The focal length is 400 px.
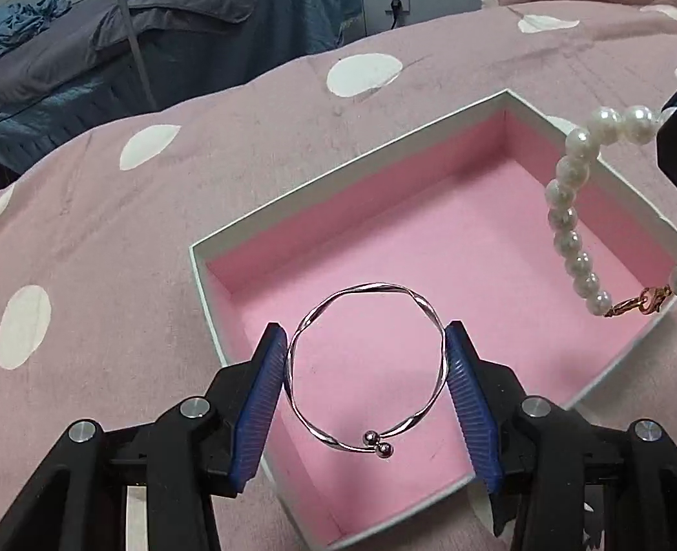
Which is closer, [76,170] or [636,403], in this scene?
[636,403]

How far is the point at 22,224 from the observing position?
27.9 centimetres

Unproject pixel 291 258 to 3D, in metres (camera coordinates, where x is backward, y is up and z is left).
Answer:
(-0.220, 0.009, 0.026)

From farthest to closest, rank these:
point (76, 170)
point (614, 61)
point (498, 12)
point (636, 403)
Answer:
1. point (498, 12)
2. point (76, 170)
3. point (614, 61)
4. point (636, 403)

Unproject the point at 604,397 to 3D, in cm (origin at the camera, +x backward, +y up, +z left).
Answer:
(-14.8, -6.1, -12.1)

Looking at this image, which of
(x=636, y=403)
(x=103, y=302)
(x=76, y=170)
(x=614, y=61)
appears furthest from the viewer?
(x=76, y=170)

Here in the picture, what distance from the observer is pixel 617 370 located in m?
0.152

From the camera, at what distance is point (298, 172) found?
255 millimetres

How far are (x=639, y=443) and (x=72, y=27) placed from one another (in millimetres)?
1256

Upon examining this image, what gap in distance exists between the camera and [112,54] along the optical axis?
2.019 ft

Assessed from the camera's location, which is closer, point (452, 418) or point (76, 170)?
point (452, 418)

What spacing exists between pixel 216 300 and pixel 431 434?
4.54 inches

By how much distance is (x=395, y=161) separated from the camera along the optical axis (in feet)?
0.660

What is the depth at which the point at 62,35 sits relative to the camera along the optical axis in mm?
714

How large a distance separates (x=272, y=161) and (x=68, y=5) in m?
1.598

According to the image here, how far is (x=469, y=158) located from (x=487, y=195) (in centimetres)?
2.6

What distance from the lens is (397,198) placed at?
223 mm

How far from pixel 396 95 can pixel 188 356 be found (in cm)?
23.3

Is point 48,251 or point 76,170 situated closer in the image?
point 48,251

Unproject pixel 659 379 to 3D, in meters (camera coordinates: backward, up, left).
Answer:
(-0.141, -0.056, -0.153)

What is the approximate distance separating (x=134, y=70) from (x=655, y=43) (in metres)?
0.872

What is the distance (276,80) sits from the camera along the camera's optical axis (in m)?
0.330

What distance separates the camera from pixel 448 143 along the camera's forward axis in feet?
0.679
